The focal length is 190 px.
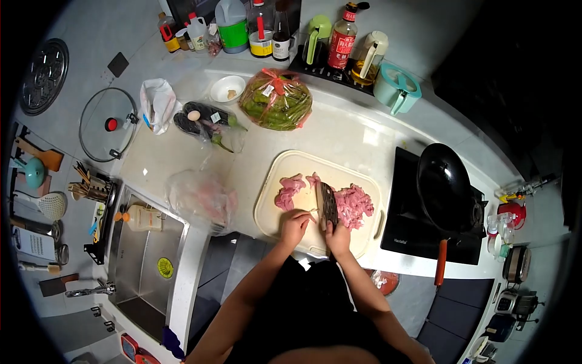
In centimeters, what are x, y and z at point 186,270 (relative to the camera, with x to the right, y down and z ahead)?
(-39.5, 32.7, 56.9)

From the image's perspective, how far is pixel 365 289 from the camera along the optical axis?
14.24 inches

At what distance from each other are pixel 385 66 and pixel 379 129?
31.4cm

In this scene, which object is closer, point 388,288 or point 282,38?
point 282,38

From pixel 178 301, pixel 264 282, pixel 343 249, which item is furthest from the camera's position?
pixel 178 301

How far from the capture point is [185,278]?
55.7 centimetres

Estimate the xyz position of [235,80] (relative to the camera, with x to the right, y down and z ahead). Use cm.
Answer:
(-24.2, -44.7, 69.3)

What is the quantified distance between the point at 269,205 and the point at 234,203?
0.121 meters

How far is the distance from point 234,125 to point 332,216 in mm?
481

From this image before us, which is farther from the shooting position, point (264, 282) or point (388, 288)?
point (388, 288)

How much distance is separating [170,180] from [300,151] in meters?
0.520

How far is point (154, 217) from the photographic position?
0.751m

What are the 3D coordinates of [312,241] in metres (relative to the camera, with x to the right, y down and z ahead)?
(0.069, 0.190, 0.590)

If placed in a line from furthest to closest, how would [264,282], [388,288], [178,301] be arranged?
1. [388,288]
2. [178,301]
3. [264,282]

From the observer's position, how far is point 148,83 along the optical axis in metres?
0.530

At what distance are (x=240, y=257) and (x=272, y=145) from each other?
3.321 feet

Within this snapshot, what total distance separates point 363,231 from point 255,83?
0.666 meters

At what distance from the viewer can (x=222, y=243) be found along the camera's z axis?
1445 mm

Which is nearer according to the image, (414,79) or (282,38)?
(414,79)

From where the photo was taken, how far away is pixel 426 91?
49.5cm

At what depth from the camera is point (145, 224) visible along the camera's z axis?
26.37 inches

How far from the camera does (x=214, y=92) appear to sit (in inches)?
27.15

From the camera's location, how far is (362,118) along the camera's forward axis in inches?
29.10
